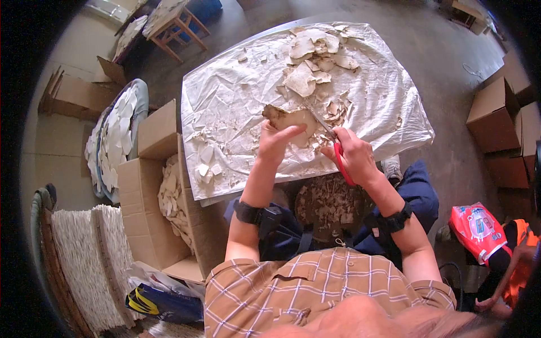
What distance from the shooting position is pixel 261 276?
0.903 feet

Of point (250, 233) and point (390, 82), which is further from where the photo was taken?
point (390, 82)

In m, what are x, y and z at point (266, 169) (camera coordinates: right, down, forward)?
(-0.031, -0.020, 0.331)

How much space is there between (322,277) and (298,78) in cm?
52.5

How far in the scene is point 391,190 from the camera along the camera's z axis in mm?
285

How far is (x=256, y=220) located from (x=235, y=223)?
0.05m

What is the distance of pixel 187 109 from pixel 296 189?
59.2 cm

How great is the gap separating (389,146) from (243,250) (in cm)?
46.8

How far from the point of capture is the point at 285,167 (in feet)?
1.61

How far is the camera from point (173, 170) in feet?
2.50

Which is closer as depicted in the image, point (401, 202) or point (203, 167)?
point (401, 202)

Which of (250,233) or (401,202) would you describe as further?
(250,233)

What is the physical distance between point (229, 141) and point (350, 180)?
40.3 cm

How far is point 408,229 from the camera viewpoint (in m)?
0.26

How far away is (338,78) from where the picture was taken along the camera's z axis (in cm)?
45.8

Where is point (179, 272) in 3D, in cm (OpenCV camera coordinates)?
(-53.7, 48.3, 68.5)

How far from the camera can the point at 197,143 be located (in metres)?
0.57

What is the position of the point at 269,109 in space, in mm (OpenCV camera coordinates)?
(-24, -127, 296)

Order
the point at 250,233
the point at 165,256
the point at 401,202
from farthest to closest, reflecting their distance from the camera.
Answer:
the point at 165,256, the point at 250,233, the point at 401,202

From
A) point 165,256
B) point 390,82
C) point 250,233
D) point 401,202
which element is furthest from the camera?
point 165,256

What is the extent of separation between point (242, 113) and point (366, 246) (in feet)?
1.82

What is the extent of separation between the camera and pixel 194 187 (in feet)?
1.87

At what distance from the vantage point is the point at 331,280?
0.783 feet
